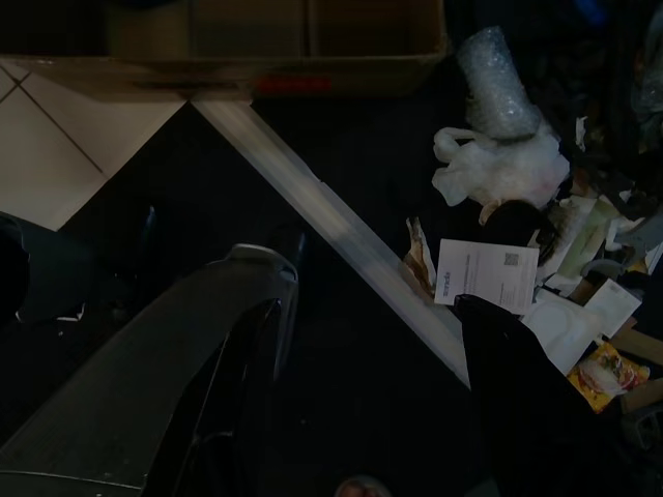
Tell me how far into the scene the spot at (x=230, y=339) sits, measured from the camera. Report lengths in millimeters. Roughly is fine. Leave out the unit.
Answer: 87
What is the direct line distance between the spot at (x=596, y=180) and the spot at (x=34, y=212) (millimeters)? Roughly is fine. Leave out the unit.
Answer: 843
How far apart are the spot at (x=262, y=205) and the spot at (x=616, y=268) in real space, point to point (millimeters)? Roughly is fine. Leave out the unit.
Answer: 550
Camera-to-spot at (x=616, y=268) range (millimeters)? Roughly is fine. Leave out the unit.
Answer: 647
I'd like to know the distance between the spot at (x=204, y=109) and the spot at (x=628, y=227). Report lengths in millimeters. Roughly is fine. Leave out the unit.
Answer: 656
